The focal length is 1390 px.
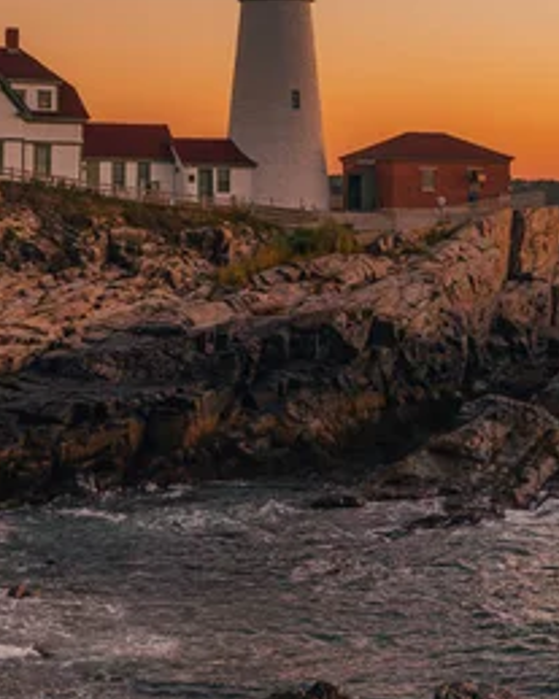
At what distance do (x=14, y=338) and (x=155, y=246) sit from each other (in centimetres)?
1391

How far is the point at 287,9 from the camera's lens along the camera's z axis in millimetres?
71147

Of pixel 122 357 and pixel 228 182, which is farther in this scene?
pixel 228 182

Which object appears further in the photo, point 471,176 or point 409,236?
point 471,176

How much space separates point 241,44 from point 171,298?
25281 mm

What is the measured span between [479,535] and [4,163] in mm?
38626

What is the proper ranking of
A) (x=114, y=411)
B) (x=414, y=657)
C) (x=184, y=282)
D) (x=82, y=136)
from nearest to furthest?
(x=414, y=657)
(x=114, y=411)
(x=184, y=282)
(x=82, y=136)

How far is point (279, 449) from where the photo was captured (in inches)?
1753

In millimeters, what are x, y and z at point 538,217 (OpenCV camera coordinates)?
(11218, -5766, 61098)

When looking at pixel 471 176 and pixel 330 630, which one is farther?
pixel 471 176

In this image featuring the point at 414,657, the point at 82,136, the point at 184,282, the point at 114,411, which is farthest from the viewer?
the point at 82,136

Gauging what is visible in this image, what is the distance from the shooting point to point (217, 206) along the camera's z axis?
67941mm

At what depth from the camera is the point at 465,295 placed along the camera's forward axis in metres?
54.1

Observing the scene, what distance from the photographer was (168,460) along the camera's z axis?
43.0m

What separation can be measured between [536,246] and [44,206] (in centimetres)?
2130

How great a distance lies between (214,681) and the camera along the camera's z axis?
25.3 m

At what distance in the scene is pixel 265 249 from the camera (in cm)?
5917

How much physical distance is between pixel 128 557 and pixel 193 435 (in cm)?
1009

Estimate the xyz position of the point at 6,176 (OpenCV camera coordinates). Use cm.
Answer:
(-1270, -805, 6397)

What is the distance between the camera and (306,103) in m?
73.2

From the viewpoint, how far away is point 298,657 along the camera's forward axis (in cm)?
2680

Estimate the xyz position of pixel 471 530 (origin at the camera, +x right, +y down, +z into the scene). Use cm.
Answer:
(501, 473, 3710)

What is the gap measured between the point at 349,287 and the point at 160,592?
23.4 m
